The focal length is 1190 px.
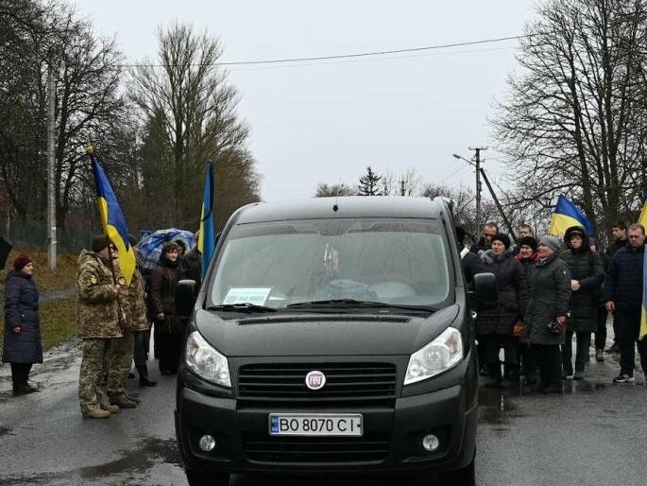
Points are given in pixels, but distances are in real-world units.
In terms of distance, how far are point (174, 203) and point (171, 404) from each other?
49.1 meters

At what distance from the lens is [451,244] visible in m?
7.70

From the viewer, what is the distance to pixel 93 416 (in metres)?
9.94

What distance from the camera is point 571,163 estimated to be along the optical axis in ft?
130

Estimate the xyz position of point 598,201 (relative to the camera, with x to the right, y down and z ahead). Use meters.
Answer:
(8.81, -1.33, 39.57)

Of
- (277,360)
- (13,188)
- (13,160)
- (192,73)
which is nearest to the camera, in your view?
(277,360)

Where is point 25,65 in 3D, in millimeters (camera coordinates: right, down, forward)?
(-6376, -3808, 25090)

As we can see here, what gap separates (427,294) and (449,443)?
112cm

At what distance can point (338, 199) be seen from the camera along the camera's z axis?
26.9 feet

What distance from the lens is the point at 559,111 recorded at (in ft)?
133

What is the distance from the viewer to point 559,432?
9.20 m

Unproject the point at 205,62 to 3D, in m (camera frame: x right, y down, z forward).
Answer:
(-5.86, -8.94, 58.87)

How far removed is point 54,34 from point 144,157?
104 ft

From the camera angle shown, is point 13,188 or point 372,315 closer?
point 372,315

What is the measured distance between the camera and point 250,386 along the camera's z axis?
6.40m

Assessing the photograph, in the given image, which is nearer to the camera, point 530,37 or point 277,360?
point 277,360

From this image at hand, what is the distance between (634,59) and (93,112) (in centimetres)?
2389

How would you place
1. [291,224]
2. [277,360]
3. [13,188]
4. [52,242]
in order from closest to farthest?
[277,360] < [291,224] < [52,242] < [13,188]

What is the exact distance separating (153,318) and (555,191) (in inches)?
1141

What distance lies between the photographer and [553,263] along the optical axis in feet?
38.9

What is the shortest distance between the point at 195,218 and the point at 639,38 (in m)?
36.5

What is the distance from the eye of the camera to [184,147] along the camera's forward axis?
194 feet

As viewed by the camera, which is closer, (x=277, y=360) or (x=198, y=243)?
(x=277, y=360)
